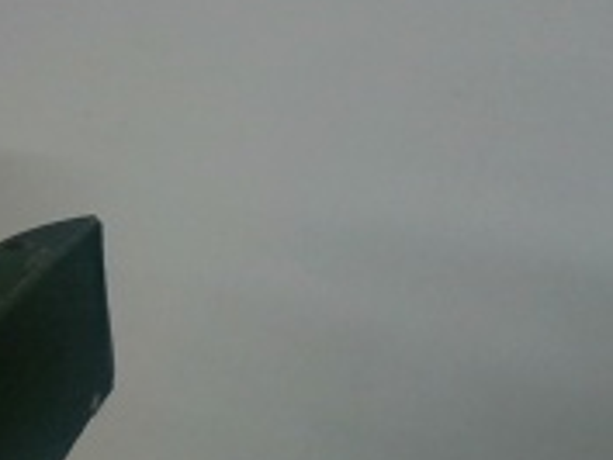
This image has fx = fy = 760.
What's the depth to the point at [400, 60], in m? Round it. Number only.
0.23

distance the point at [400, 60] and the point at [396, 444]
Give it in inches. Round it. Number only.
5

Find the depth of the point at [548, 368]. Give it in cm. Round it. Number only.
16

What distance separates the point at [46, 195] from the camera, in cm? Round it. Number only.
24

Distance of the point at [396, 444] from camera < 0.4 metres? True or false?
true

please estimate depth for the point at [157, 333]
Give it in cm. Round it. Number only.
20

